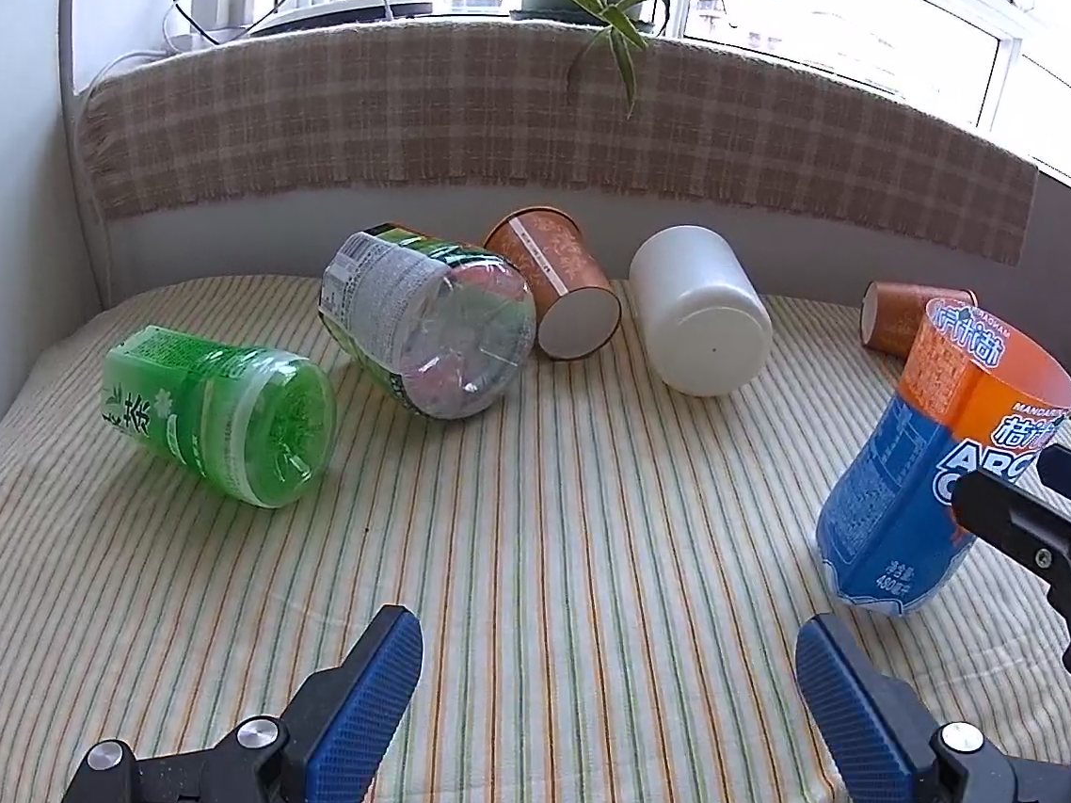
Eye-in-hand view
width of the white cup near (701, 313)?
0.065 m.

Looking at this photo, is the green bottle cup near (226, 416) or the white cup near (701, 313) farther from where the picture was taken?
The white cup.

What's the distance from my viewpoint to the brown paper cup near (555, 284)?
0.297 m.

